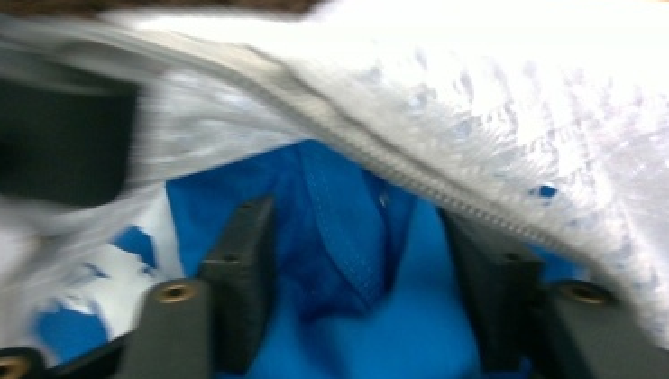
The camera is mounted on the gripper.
Camera-to-point x=594, y=296 range, in cm? Depth: 6.4 centimeters.
How far away does point x=496, y=6 sit from the point where this was shot, in cm? About 29.6 centimeters.
So how far away from us is point x=478, y=296 in this picture, in cm? About 7.4 centimeters from the camera.
I want to know how far point x=440, y=298 is from the camera. In cm, please. Maybe 8.1 centimeters.
what depth is point x=107, y=6 at
In cm, please. It's 18.3 centimeters away.
Camera-to-point x=624, y=44 range, in cm? Its depth is about 25.3 centimeters.
So how far away from us is point x=366, y=17 in this picture, in cm? About 29.3 centimeters.
Give an estimate of the distance between point x=107, y=6 and point x=478, y=296. In cm, please. Roughly 20.3 centimeters in a straight line.
